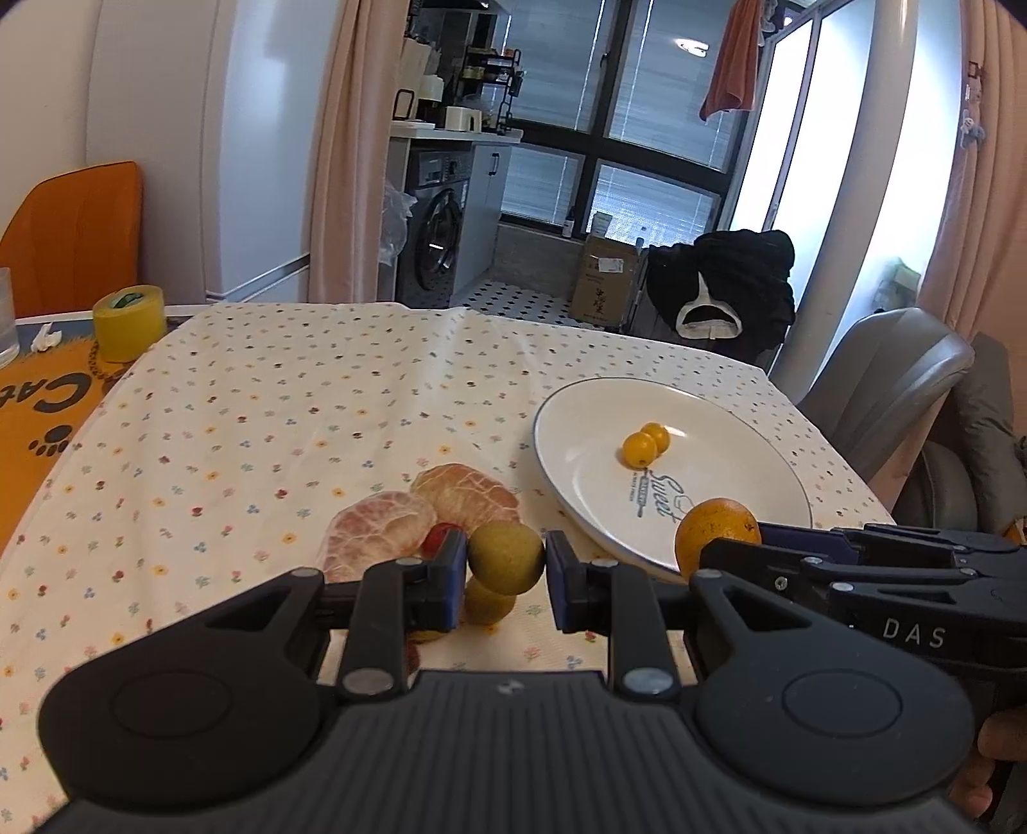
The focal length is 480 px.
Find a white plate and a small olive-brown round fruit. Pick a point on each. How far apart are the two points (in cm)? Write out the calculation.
White plate: pixel (633, 510), depth ≈ 30.9 cm
Small olive-brown round fruit: pixel (504, 551), depth ≈ 13.8 cm
Offset across the image ≈ 8.6 cm
Depth offset = 30.9 − 13.8 = 17.1 cm
Total distance = √(offset across the image² + depth offset²) = √(8.6² + 17.1²) = 19.1 cm
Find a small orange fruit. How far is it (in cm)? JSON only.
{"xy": [640, 450], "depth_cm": 33.6}
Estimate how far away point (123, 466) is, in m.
0.24
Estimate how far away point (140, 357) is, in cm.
33.3
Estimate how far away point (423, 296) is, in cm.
188.6
